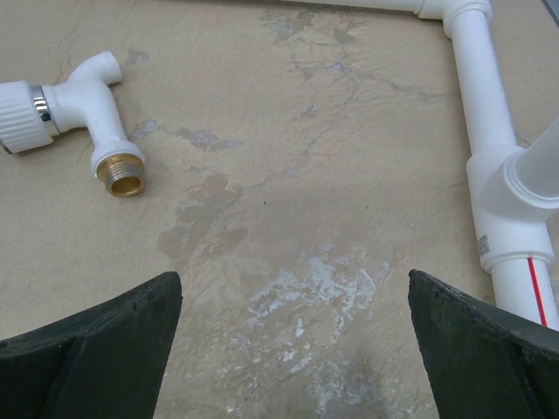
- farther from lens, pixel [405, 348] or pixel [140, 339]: Pixel [405, 348]
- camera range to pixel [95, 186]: 22.7 centimetres
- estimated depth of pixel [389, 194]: 22.5 centimetres
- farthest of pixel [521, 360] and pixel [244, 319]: Pixel [244, 319]
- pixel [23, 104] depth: 21.3 centimetres
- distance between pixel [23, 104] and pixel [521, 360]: 25.1 centimetres
